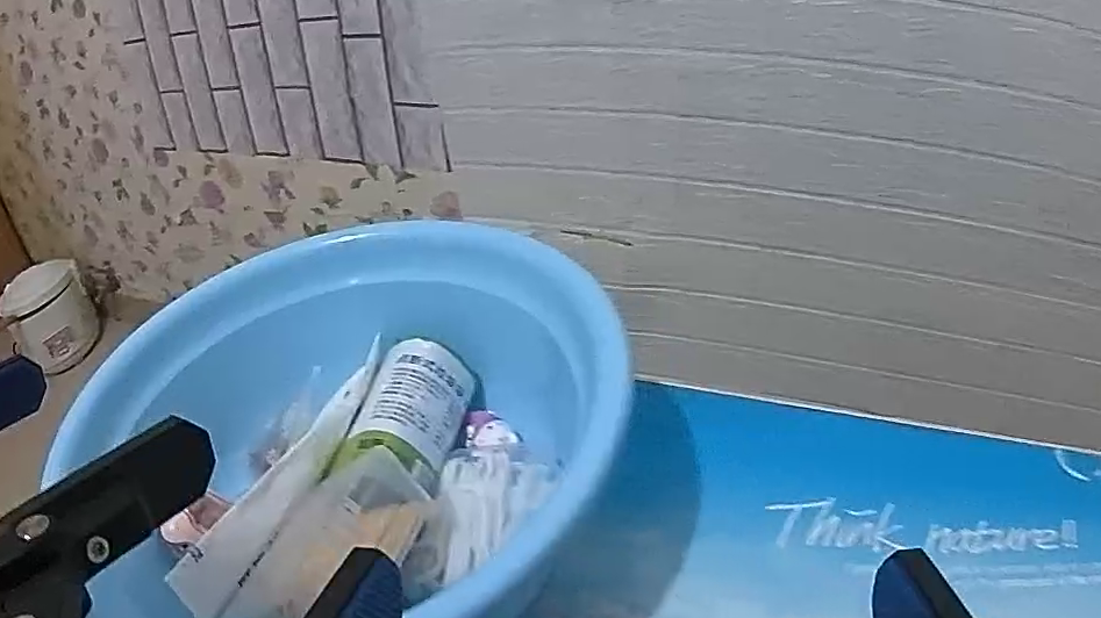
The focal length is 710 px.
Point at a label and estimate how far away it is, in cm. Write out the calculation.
Location: (412, 410)
Endpoints: (366, 396), (455, 440)
Size in the image = √((455 - 366)² + (440 - 396)²) = 99 px
Real size ≈ 4.6 cm
Depth = focal length · real size / size in the image = 710 · 4.6 / 99 = 33.0 cm
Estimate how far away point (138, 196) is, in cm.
113.3
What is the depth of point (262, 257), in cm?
33.7
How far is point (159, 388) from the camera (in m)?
0.293
